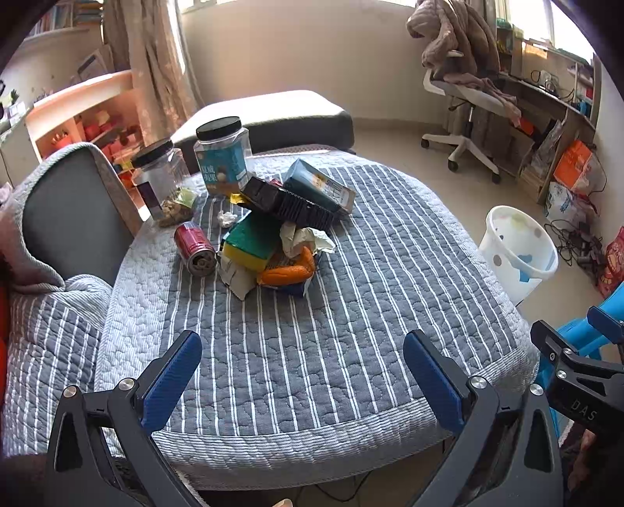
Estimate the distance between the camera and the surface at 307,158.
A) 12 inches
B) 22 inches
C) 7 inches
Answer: B
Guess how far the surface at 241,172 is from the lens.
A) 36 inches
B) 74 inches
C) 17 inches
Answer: C
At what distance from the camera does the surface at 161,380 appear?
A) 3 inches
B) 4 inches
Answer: A
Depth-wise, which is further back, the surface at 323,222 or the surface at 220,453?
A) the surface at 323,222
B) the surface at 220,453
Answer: A
